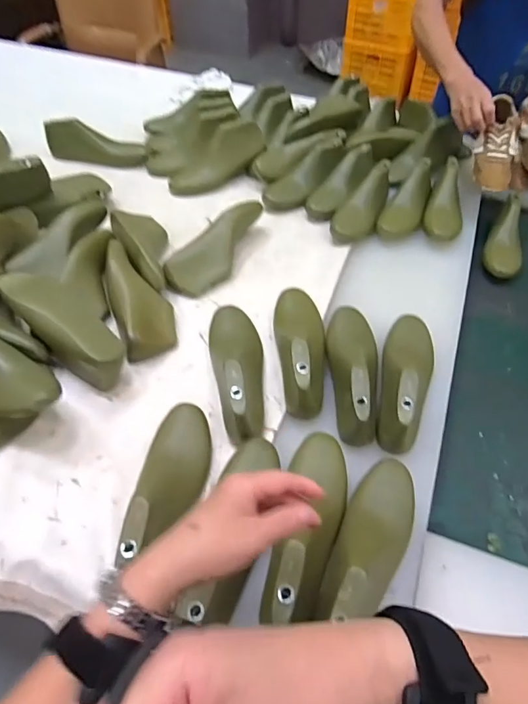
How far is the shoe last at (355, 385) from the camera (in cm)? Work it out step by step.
Opposite edges: (344, 305), (365, 445)
Real span ≈ 21.3 cm
Span in pixels = √((365 − 344)² + (445 − 305)²) = 142 px
Focal length ≈ 450 px
Depth = focal length × real span / span in pixels = 450 × 21.3 / 142 = 67.5 cm
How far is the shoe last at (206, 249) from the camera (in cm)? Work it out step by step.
Opposite edges: (168, 285), (263, 208)
Real span ≈ 22.8 cm
Span in pixels = √((263 − 168)² + (285 − 208)²) = 122 px
Depth = focal length × real span / span in pixels = 450 × 22.8 / 122 = 84.1 cm
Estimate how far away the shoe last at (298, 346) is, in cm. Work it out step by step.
Opposite edges: (292, 288), (309, 419)
Real span ≈ 20.1 cm
Span in pixels = √((309 − 292)² + (419 − 288)²) = 132 px
Depth = focal length × real span / span in pixels = 450 × 20.1 / 132 = 68.5 cm
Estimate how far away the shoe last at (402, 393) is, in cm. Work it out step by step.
Opposite edges: (410, 314), (399, 454)
Real span ≈ 20.7 cm
Span in pixels = √((410 − 399)² + (454 − 314)²) = 140 px
Depth = focal length × real span / span in pixels = 450 × 20.7 / 140 = 66.5 cm
